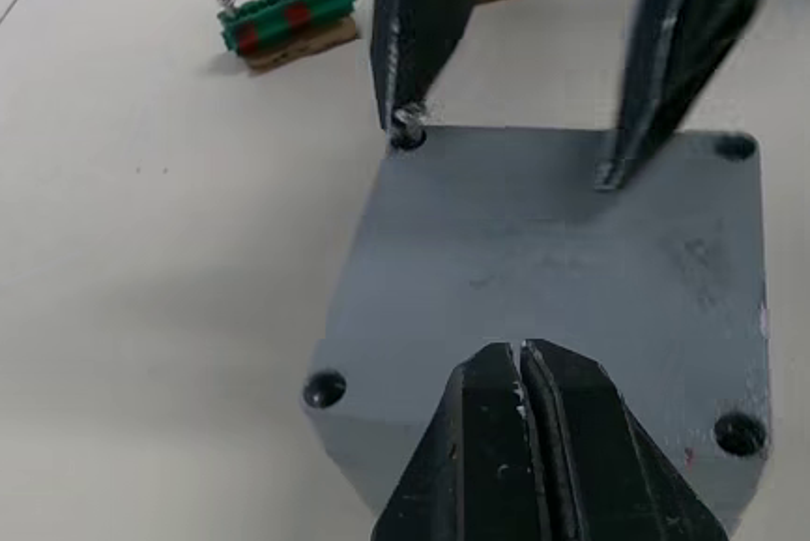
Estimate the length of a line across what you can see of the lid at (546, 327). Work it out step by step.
Physical size ≈ 7.1 cm
Edge pixels: (326, 323), (767, 333)
Size in the image = √((767 - 326)² + (333 - 323)²) = 441 px
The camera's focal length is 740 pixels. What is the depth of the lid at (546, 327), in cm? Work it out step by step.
Distance from the camera = focal length × physical size / size in the image = 740 × 7.1 / 441 = 11.9 cm
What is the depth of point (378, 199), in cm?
14.0
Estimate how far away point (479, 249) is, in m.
0.130
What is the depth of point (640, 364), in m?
0.112
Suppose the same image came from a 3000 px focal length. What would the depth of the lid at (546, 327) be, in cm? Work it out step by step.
Distance from the camera = focal length × physical size / size in the image = 3000 × 7.1 / 441 = 48.3 cm
